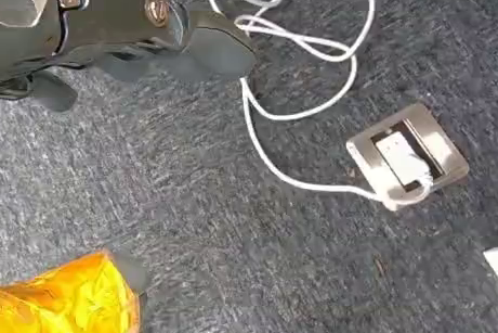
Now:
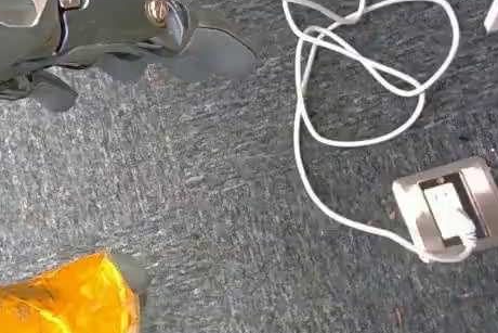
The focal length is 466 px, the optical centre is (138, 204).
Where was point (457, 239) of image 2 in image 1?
[416, 182]
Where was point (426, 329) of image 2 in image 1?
[407, 273]
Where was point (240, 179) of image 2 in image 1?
[205, 169]
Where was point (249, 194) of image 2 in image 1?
[216, 182]
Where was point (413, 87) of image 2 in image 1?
[343, 51]
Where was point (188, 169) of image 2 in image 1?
[154, 170]
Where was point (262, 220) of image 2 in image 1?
[233, 204]
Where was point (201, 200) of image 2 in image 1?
[172, 196]
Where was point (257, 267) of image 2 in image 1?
[237, 249]
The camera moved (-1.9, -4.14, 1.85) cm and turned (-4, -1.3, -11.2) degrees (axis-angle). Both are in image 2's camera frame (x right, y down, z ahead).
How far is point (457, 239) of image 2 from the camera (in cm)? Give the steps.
Same point in image 1: (416, 182)
Lens distortion: small
Without the rotation = (416, 182) rotated by (4, 1.3, 11.2) degrees = (433, 205)
Shift in y = 205 - 239 = -34 px
Pixels from centre = 205 - 204 = 1 px
Depth = (focal length * move down - pixels from centre * move ahead) / shift = (466 * (-4.14) - 1 * 1.85) / (-34) = (-1929.24 - 1.85) / (-34) = -1931.09 / (-34) = 56.8 cm
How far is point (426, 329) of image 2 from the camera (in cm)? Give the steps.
Same point in image 1: (407, 273)
Lens distortion: small
Without the rotation = (407, 273) rotated by (4, 1.3, 11.2) degrees = (402, 293)
Shift in y = 293 - 329 = -36 px
Pixels from centre = 293 - 204 = 89 px
Depth = (focal length * move down - pixels from centre * move ahead) / shift = (466 * (-4.14) - 89 * 1.85) / (-36) = (-1929.24 - 164.65) / (-36) = -2093.89 / (-36) = 58.2 cm
